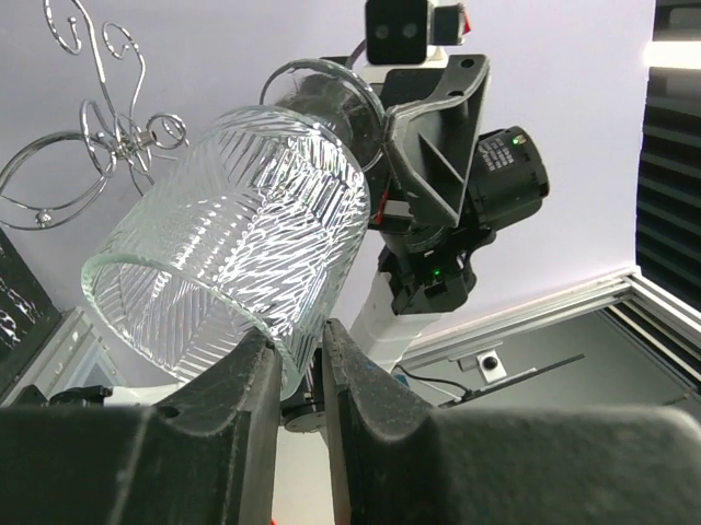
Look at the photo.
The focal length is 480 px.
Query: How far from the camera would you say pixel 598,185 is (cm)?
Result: 78.4
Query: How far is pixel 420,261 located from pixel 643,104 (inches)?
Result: 21.6
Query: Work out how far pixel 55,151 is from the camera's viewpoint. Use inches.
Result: 25.2
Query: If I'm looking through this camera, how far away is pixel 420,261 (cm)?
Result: 38.7
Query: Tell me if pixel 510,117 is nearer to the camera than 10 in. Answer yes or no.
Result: no
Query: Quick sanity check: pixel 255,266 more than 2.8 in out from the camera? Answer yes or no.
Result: yes
